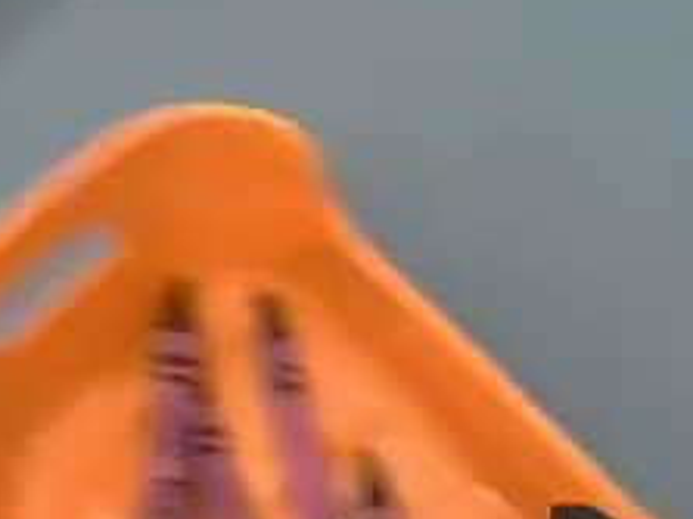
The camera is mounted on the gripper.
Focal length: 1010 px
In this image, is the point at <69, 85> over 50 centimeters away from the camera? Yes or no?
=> no
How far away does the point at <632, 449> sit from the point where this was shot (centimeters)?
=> 21.3 centimeters
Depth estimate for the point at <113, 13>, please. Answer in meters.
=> 0.263 meters
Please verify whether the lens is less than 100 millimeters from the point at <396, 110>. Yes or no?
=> no
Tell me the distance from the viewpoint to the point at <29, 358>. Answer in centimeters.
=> 19.6 centimeters
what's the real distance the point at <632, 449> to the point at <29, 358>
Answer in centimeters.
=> 12.7 centimeters
